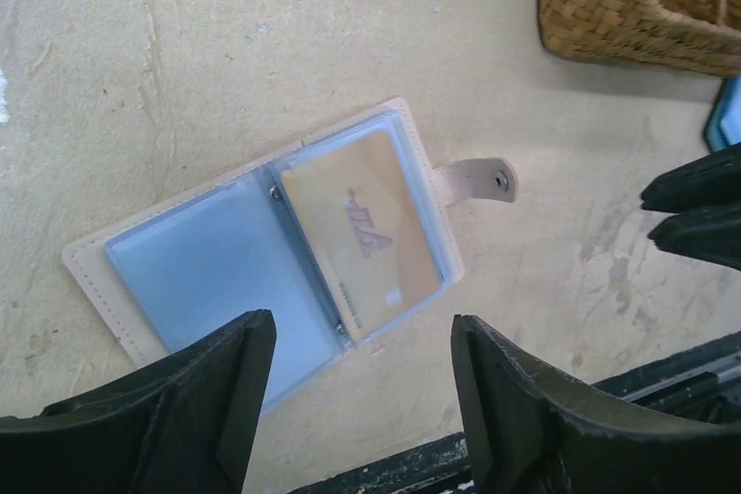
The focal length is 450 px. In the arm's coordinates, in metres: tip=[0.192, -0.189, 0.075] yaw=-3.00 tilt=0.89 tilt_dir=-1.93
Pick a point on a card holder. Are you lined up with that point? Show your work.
Card holder: pixel (261, 241)
Where the gripper would land if lowered straight down: (296, 291)
Gap right in the image ≈ -0.016 m
Gap up in the image ≈ 0.022 m
Image right, in the arm's axes = (cos(yaw), sin(yaw)) = (cos(-3.00), sin(-3.00)) = (-0.990, -0.141)
Image up, in the arm's axes = (-sin(yaw), cos(yaw)) = (0.141, -0.990)
Move = gap right × image right + gap up × image up = -0.016 × (-0.990, -0.141) + 0.022 × (0.141, -0.990) = (0.019, -0.020) m
Goal = tip + move = (0.192, -0.189) + (0.019, -0.020) = (0.211, -0.209) m
Length of the move = √(0.019² + (-0.020)²) = 0.028 m
Lined up (within 0.02 m)? 0.028 ≥ 0.02, so no
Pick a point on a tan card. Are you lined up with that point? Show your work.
Tan card: pixel (364, 234)
Where the gripper would land if lowered straight down: (296, 291)
Gap right in the image ≈ 0.031 m
Gap up in the image ≈ 0.025 m
Image right, in the arm's axes = (cos(yaw), sin(yaw)) = (cos(-3.00), sin(-3.00)) = (-0.990, -0.141)
Image up, in the arm's axes = (-sin(yaw), cos(yaw)) = (0.141, -0.990)
Move = gap right × image right + gap up × image up = 0.031 × (-0.990, -0.141) + 0.025 × (0.141, -0.990) = (-0.027, -0.029) m
Goal = tip + move = (0.192, -0.189) + (-0.027, -0.029) = (0.165, -0.218) m
Length of the move = √((-0.027)² + (-0.029)²) = 0.040 m
Lined up (within 0.02 m)? 0.040 ≥ 0.02, so no
